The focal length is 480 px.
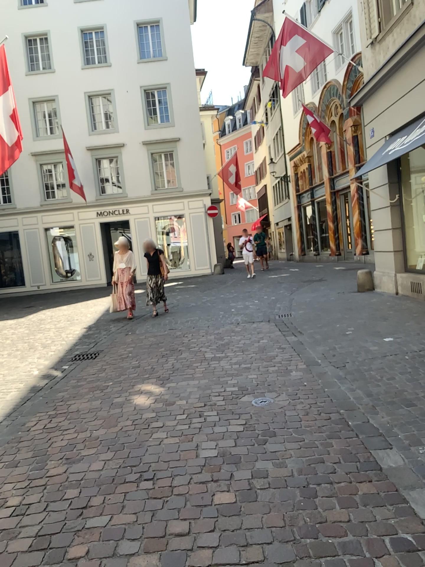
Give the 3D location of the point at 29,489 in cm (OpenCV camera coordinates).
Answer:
(-109, 122, 281)

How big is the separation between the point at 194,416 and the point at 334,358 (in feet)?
6.20

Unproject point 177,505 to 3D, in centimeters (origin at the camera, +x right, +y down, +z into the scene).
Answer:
(-18, 114, 243)

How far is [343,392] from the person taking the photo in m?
3.96

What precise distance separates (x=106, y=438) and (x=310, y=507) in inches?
64.4

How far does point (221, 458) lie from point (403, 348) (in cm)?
283

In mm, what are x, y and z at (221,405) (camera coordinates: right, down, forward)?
(65, 1006, 3881)

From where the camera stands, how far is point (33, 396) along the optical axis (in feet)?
16.0

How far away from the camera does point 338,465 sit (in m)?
2.73

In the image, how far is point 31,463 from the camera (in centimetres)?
318

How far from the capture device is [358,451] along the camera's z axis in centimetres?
288

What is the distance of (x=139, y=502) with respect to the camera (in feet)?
8.14

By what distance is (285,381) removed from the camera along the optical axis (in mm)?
4395

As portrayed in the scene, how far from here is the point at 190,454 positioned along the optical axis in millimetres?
3018

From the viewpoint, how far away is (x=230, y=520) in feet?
7.41
